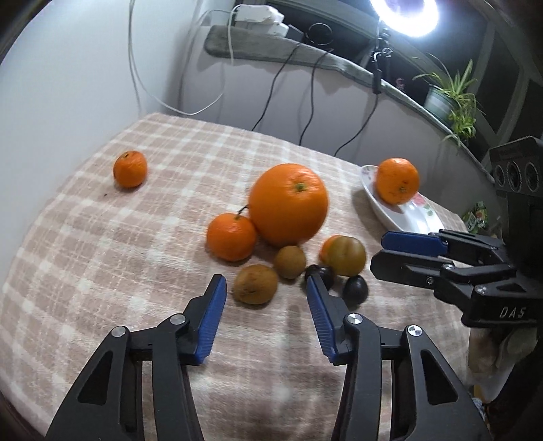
> Name the wider object in real life: the brown fruit at (x=255, y=284) or the large orange at (x=287, y=198).
1) the brown fruit 2) the large orange
2)
> I need the large orange at (x=287, y=198) at the white flowered plate at (x=415, y=216). Do I move it left or right in the picture?
1) left 2) right
2)
> The brown fruit at (x=255, y=284) doesn't move. Which way, right or left, does the white flowered plate at (x=415, y=216) need to travel in the image to reach it?
1) right 2) left
2)
> Can you tell whether the white flowered plate at (x=415, y=216) is farther from the camera or closer to it than the large orange at (x=287, y=198)?
1) closer 2) farther
2)
